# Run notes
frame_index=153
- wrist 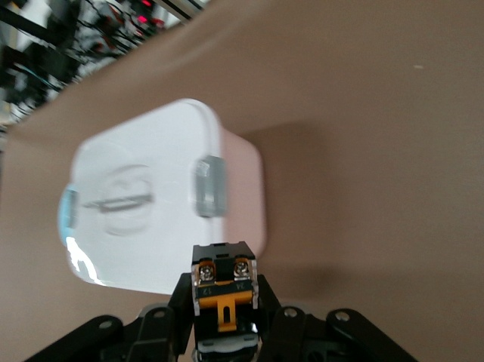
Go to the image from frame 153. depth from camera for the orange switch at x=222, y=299 The distance between the lens and the orange switch at x=222, y=299 is 12.5 cm.
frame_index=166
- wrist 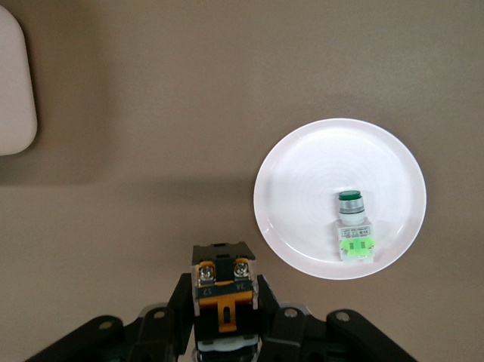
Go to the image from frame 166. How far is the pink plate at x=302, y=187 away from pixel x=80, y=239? The straight-line distance between the pink plate at x=302, y=187 and pixel x=80, y=239 is 33.0 cm.
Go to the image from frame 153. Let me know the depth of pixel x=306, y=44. Pixel x=306, y=44 appears at a camera distance of 44.0 cm.
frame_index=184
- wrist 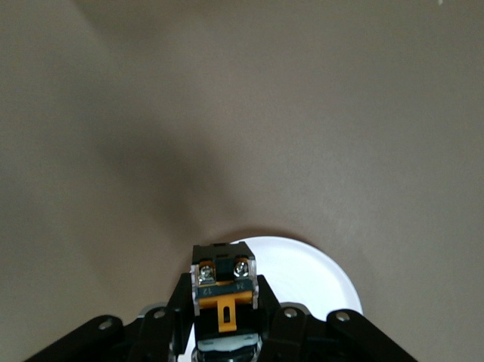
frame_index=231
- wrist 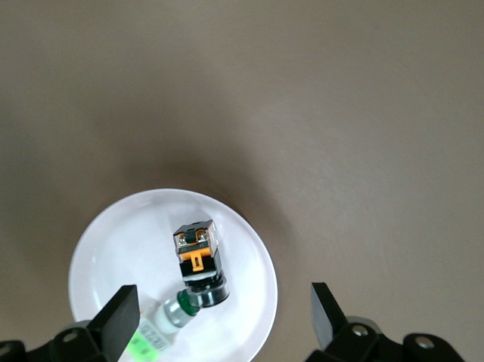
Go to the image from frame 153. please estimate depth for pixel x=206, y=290 Measured from the camera, pixel x=206, y=290 is 12.6 cm away.
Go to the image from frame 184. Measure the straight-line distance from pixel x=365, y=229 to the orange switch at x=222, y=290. The vector from pixel x=365, y=229 to the orange switch at x=222, y=290 has a length of 20.5 cm.
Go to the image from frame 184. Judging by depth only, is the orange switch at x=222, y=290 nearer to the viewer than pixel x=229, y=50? yes
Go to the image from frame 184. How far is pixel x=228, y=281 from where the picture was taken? The estimated depth of pixel x=228, y=281 from the camera is 12.9 cm.
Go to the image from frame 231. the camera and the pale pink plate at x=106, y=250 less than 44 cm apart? yes
